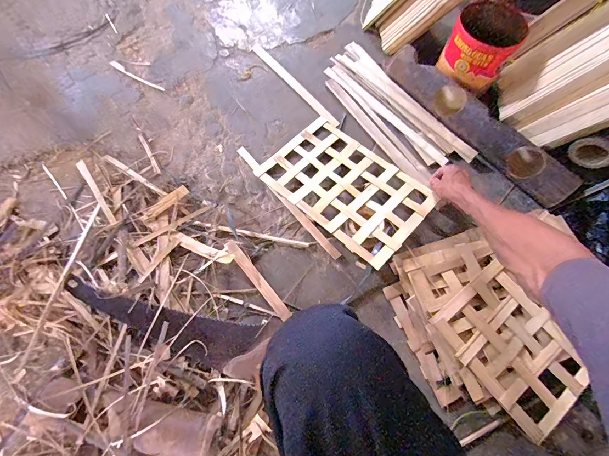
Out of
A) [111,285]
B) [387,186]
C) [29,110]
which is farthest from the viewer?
[29,110]

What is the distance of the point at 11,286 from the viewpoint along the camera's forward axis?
583mm

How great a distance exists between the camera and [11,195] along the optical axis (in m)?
0.670

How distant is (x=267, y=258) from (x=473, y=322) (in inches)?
15.95

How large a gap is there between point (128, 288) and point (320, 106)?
1.953 feet

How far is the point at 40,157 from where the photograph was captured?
28.26 inches

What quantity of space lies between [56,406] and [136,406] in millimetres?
122

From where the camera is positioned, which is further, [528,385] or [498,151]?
[498,151]

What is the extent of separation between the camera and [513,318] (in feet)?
1.853

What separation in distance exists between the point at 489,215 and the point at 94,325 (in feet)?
2.272

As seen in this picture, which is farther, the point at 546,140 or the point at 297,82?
the point at 297,82

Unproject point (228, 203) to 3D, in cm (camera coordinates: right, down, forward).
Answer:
(-17.1, -5.5, 70.2)

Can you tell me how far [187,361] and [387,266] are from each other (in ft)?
1.365

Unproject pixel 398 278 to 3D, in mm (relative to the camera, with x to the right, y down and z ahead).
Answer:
(187, 101, 620)

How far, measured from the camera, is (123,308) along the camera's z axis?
22.35 inches

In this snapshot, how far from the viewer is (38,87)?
30.93 inches

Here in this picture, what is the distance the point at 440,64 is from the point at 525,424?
2.556 ft

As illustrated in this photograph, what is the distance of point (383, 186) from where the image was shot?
674 millimetres

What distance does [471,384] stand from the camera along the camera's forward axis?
52.9 centimetres

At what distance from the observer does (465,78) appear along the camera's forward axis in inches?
29.60

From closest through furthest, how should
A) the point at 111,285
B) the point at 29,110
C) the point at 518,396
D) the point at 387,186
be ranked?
the point at 518,396, the point at 111,285, the point at 387,186, the point at 29,110

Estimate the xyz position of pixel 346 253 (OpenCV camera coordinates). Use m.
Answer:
(0.086, 0.052, 0.639)

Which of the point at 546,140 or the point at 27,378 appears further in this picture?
the point at 546,140
